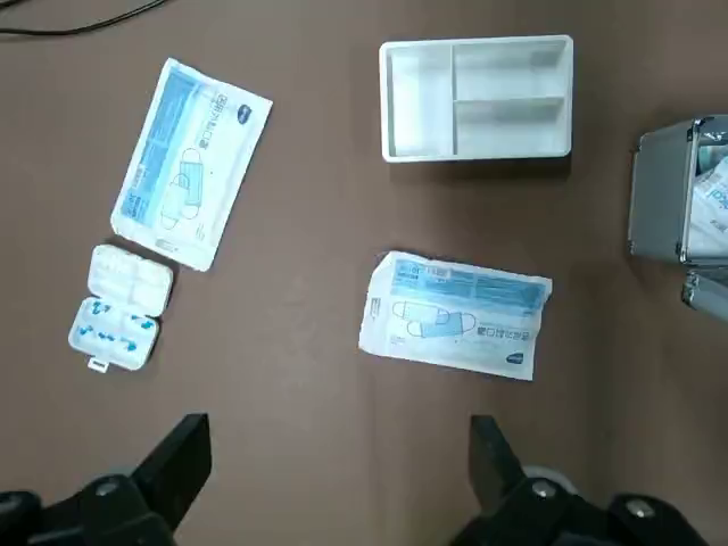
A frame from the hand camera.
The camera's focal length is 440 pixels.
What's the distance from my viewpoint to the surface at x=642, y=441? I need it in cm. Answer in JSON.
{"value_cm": 63.0}

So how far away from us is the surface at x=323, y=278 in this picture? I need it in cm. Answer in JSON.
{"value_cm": 60.9}

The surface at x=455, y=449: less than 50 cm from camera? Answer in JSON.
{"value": false}

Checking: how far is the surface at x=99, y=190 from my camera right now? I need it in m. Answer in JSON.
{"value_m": 0.600}

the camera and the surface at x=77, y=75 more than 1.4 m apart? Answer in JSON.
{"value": false}

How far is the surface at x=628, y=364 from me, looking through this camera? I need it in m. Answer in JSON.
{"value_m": 0.615}

